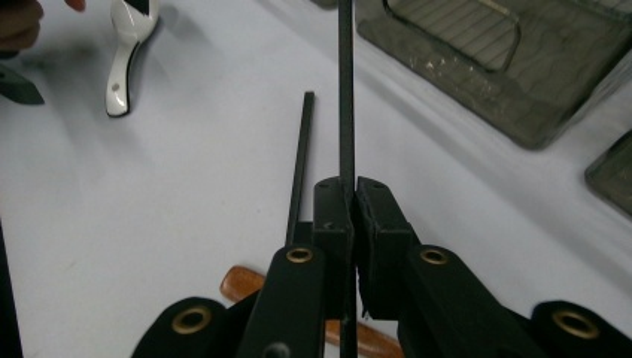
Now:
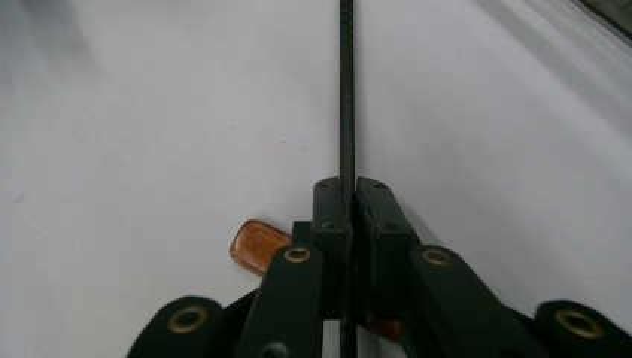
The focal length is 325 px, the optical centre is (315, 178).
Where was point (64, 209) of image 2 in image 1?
[103, 269]
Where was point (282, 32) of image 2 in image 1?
[258, 133]
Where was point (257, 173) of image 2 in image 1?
[240, 233]
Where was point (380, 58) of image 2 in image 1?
[326, 147]
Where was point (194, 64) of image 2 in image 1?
[197, 159]
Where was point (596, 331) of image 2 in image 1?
on the gripper
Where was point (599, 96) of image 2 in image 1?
[474, 162]
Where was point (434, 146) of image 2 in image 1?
hidden
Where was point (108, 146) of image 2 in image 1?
[135, 222]
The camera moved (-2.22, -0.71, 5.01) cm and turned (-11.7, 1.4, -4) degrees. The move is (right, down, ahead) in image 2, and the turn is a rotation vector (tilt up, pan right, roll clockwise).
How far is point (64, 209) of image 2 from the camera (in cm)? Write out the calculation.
In image 1: (103, 269)
Lens distortion: small
With the camera's turn undone = (103, 269) rotated by (11.7, -1.4, 4) degrees = (95, 186)
Parallax in x = 95 - 64 = 31 px
Pixels from centre = 95 - 315 = -220 px
Depth = (focal length * move right - pixels from centre * move ahead) / parallax = (325 * (-2.22) - (-220) * 5.01) / 31 = (-721.5 - (-1102.2)) / 31 = 380.7 / 31 = 12.3 cm
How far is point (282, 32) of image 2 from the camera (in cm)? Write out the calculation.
In image 1: (258, 133)
Lens distortion: small
With the camera's turn undone = (258, 133) rotated by (11.7, -1.4, 4) degrees = (252, 58)
Parallax in x = 252 - 282 = -30 px
Pixels from centre = 252 - 315 = -63 px
Depth = (focal length * move right - pixels from centre * move ahead) / parallax = (325 * (-2.22) - (-63) * 5.01) / (-30) = (-721.5 - (-315.63)) / (-30) = -405.87 / (-30) = 13.5 cm
